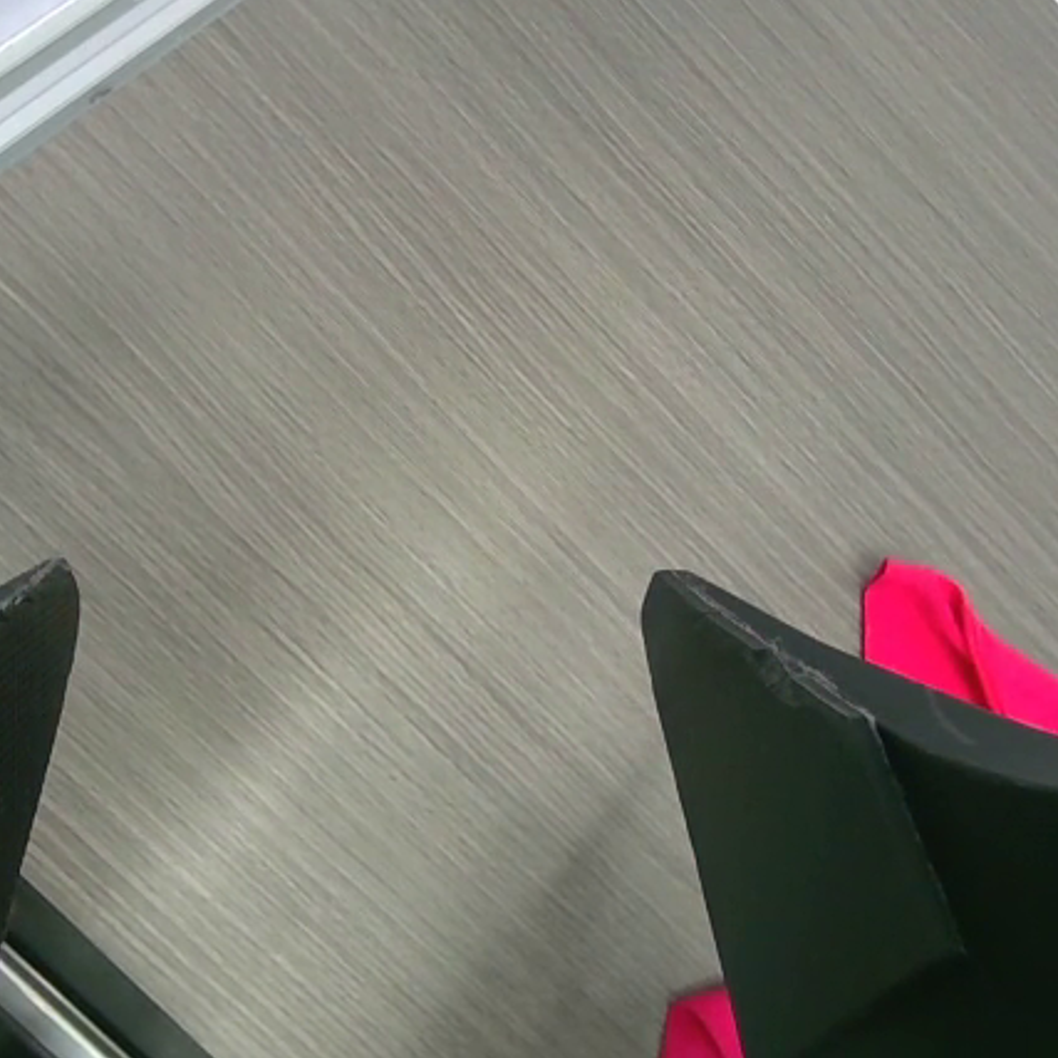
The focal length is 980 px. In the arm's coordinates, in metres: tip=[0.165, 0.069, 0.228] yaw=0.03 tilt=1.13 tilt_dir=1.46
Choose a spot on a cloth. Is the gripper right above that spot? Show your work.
Cloth: pixel (925, 633)
Going straight down, the gripper lands at: (206, 655)
Offset right in the picture ~ 0.325 m
Offset up in the picture ~ 0.011 m
Picture right, in the arm's axes = (cos(yaw), sin(yaw)) = (cos(0.03), sin(0.03)) = (1.000, 0.030)
Picture up, in the arm's axes = (-sin(yaw), cos(yaw)) = (-0.030, 1.000)
Move = offset right * picture right + offset up * picture up = 0.325 * (1.000, 0.030) + 0.011 * (-0.030, 1.000) = (0.325, 0.021) m
Target = tip + move = (0.165, 0.069) + (0.325, 0.021) = (0.490, 0.090) m
Length of the move = sqrt(0.325**2 + 0.021**2) = 0.326 m
Lined up (within 0.02 m)? 0.326 >= 0.02, so no
